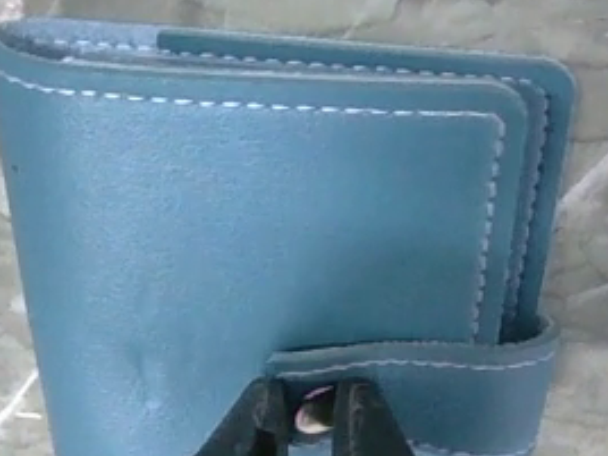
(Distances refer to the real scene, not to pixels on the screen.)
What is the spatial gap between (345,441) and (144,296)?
0.144 feet

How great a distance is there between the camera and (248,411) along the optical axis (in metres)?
0.131

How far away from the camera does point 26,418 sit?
0.183 m

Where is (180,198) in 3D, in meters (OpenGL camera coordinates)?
(-0.017, 0.004, -0.135)

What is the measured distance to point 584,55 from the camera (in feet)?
0.440

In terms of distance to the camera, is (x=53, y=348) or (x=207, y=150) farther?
(x=53, y=348)

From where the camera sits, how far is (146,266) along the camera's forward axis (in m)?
0.143

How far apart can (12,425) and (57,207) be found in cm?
6.2

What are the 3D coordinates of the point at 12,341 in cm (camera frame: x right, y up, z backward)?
(-5.1, -2.0, -17.4)

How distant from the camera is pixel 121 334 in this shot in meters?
0.150

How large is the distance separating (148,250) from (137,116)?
0.021m

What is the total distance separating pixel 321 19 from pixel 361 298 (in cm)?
3.9

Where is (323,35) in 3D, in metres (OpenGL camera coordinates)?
(0.003, 0.026, -0.138)

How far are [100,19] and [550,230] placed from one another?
72mm

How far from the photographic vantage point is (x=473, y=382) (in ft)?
0.467

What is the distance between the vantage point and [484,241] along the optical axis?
132mm

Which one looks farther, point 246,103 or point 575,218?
point 575,218

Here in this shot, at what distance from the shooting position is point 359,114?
0.124 metres

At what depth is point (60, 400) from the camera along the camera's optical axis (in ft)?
0.531

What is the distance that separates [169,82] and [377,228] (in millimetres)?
33
